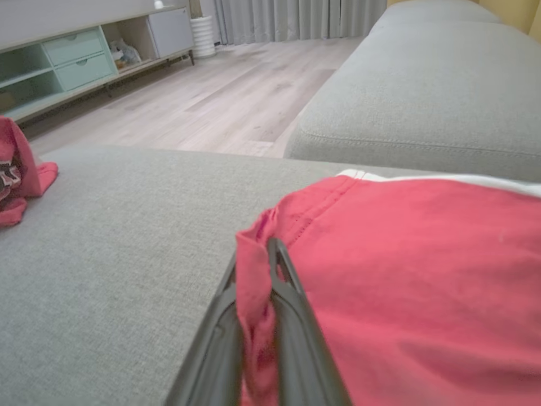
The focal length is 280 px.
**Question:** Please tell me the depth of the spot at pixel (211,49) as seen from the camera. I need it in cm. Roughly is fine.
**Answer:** 297 cm

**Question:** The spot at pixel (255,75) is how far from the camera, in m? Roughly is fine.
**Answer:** 2.19 m

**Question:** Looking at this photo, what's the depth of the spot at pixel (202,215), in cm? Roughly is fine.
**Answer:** 25 cm

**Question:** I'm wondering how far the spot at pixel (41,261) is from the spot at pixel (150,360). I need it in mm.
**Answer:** 155 mm

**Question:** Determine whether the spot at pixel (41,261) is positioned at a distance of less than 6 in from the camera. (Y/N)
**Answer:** N

